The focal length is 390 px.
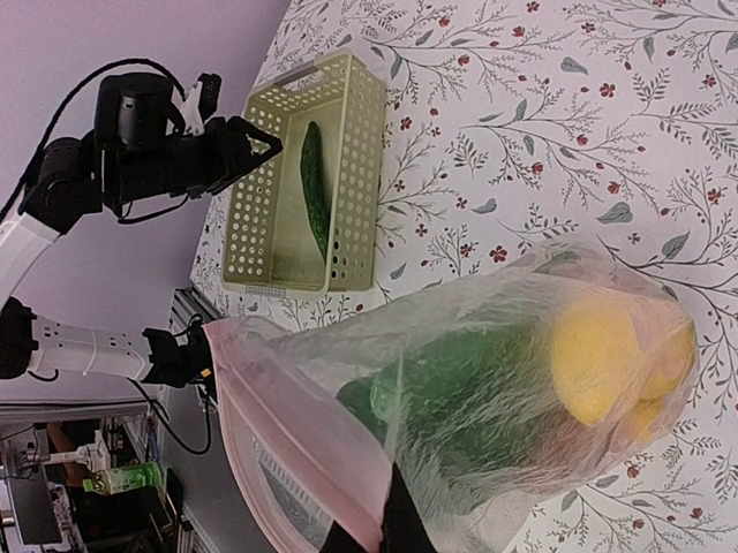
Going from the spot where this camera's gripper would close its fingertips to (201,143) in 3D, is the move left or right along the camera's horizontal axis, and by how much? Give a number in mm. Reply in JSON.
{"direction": "left", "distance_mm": 180}

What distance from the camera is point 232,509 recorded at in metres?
0.616

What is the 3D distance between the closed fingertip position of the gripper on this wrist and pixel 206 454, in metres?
0.729

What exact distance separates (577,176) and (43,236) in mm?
508

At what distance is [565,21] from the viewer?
1.074 feet

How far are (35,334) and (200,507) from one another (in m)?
0.543

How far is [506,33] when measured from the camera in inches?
14.59

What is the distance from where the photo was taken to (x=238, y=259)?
0.530 meters

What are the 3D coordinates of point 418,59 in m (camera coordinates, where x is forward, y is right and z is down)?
(0.443, 0.059, -0.272)

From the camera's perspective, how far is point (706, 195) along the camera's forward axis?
0.247m

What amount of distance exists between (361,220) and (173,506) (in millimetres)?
847

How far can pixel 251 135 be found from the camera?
41.7 centimetres

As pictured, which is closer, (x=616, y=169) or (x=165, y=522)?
(x=616, y=169)

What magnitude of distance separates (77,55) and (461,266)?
681mm

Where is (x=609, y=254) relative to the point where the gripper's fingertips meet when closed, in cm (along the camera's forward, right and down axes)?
(21.0, 20.9, -7.1)

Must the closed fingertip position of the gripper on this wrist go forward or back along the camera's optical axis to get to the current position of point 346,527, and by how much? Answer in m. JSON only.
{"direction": "back", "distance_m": 0.030}

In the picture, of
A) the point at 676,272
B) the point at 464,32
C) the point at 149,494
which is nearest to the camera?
the point at 676,272

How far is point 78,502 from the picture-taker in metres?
2.356

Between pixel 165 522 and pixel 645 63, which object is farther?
pixel 165 522

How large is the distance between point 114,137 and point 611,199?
44.8cm

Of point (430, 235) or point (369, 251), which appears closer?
point (430, 235)

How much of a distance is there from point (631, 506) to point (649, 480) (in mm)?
30

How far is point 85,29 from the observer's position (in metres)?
0.444

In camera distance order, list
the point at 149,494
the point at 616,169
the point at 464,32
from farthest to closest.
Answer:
the point at 149,494 > the point at 464,32 > the point at 616,169

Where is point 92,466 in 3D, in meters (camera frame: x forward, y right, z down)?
(1.060, -1.007, 0.693)

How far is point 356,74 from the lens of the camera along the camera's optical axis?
41.3cm

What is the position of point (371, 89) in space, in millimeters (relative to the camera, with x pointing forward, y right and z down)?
(441, 1, -225)
